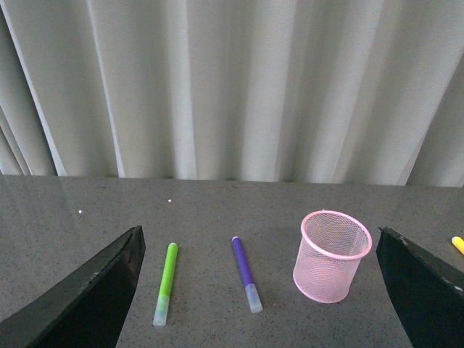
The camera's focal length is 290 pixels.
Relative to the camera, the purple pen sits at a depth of 42.1 cm.
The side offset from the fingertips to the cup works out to 10.9 cm right.
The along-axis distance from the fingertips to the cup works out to 17.3 cm.
